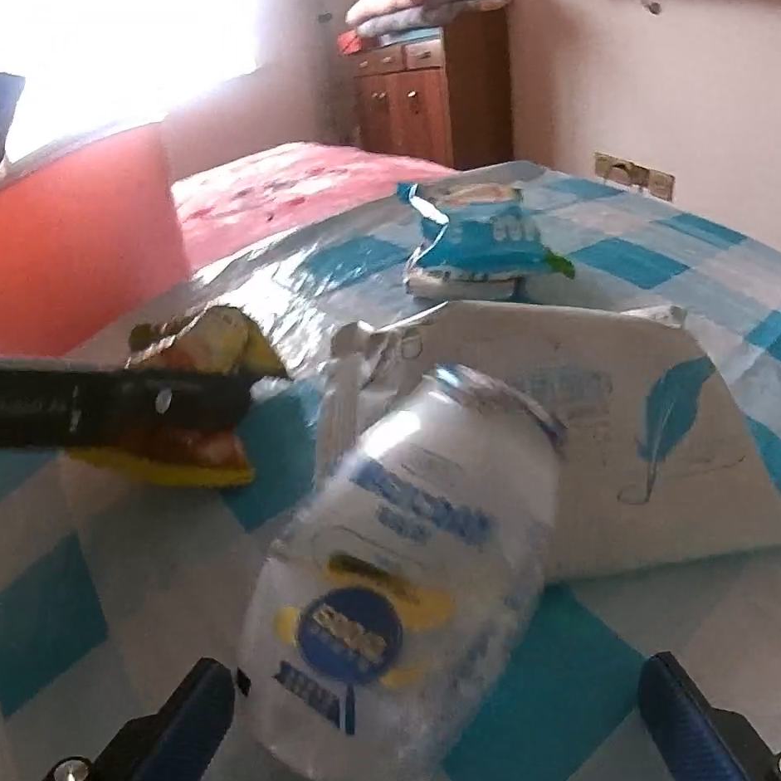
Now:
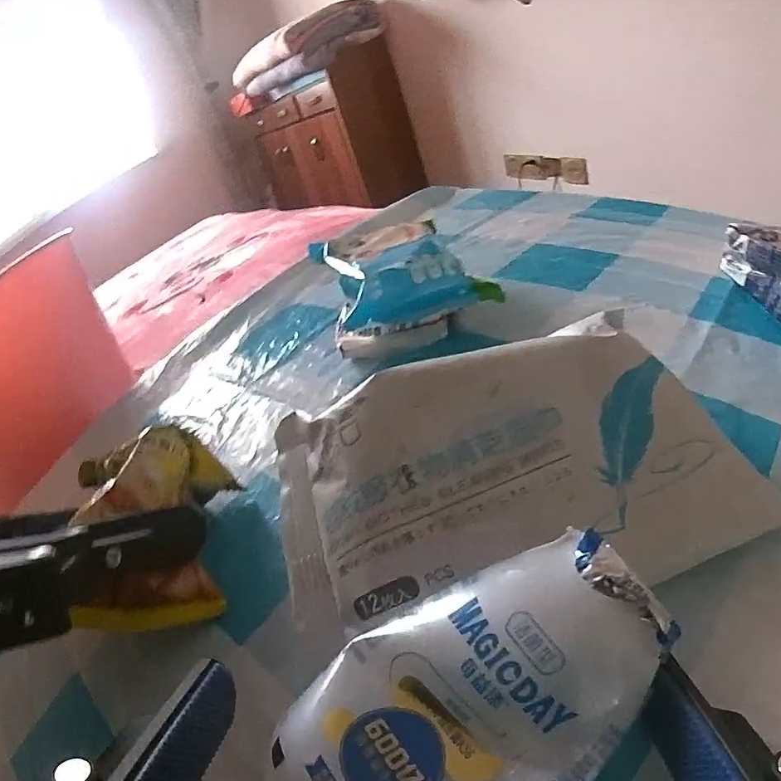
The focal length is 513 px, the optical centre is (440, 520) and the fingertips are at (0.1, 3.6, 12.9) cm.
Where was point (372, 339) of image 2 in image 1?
[439, 282]
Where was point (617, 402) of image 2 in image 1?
[668, 386]
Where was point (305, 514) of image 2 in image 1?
[345, 418]
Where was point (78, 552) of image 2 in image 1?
[134, 382]
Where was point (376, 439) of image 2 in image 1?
[434, 360]
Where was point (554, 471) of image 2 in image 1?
[595, 431]
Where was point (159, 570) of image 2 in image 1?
[197, 430]
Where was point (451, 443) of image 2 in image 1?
[505, 382]
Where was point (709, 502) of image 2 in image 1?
[729, 502]
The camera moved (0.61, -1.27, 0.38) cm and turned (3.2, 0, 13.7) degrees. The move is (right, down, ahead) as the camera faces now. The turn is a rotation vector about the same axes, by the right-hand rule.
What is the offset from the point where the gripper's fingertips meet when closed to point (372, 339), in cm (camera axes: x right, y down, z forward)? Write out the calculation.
Same point in image 1: (439, 282)
Lens distortion: too large to triangulate
Estimated depth ~ 22.2 cm
Right of the camera ~ -3.1 cm
Down from the camera ~ -8.2 cm
Offset = (right, down, depth) - fingertips = (-3.1, -8.2, 22.2) - (0.1, 3.6, 12.9) = (-3.2, -11.8, 9.3) cm
Would the fingertips close on that exact spot? no
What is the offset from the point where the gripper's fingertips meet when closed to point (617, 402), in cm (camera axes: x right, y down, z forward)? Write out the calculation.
Same point in image 1: (668, 386)
Lens distortion: too large to triangulate
Estimated depth ~ 12.7 cm
Right of the camera ~ 4.7 cm
Down from the camera ~ -3.1 cm
Offset = (right, down, depth) - fingertips = (4.7, -3.1, 12.7) - (0.1, 3.6, 12.9) = (4.6, -6.7, -0.2) cm
Would the fingertips close on that exact spot? no
